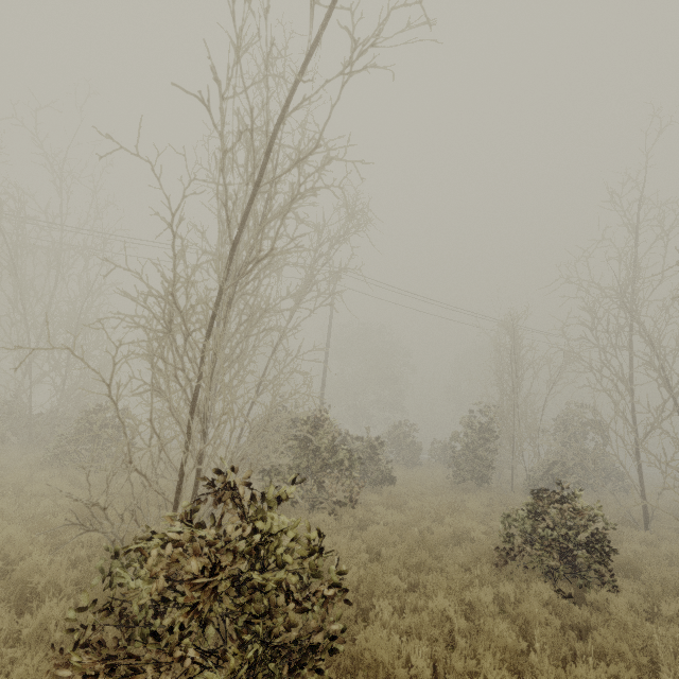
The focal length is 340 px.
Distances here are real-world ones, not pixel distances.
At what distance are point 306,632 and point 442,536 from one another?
555 centimetres

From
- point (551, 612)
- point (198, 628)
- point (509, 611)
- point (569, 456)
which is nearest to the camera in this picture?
point (198, 628)

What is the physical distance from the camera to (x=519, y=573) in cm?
723

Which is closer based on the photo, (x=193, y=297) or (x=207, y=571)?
(x=207, y=571)

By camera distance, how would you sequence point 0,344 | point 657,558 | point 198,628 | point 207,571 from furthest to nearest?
point 0,344, point 657,558, point 198,628, point 207,571

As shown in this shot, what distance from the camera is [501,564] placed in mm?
7578

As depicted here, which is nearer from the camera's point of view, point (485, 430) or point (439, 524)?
point (439, 524)

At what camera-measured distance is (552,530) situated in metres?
7.06

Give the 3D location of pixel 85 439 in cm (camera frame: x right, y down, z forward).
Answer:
(-973, 384, 1300)

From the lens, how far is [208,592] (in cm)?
227

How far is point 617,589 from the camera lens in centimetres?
696

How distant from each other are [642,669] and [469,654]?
7.28 feet

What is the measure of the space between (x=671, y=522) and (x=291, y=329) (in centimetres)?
1666

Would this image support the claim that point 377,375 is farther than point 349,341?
No

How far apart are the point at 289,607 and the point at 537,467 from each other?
18065 millimetres

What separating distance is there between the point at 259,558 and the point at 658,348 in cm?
1593

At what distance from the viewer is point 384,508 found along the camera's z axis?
1120 centimetres

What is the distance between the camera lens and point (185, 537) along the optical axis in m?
2.68

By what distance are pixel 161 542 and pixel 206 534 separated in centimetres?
125

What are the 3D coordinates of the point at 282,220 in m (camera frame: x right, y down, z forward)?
(-0.85, -1.80, 5.11)

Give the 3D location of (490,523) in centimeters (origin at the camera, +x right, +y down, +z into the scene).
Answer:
(484, 590, 1088)

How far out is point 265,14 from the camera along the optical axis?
168 inches
